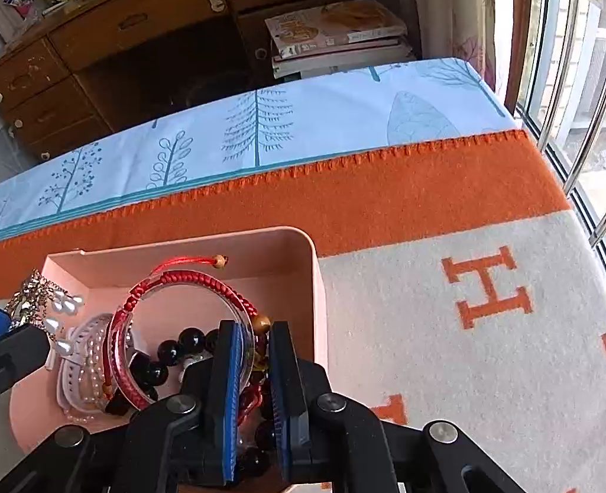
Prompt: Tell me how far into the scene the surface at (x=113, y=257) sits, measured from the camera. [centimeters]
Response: 19.7

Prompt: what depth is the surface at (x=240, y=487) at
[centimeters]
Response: 12.5

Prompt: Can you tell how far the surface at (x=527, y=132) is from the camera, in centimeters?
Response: 24.5

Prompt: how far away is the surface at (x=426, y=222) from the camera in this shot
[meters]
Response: 0.220

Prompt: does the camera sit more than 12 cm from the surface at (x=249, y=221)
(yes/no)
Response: yes

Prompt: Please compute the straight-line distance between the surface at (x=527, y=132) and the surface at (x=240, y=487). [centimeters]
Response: 30.7

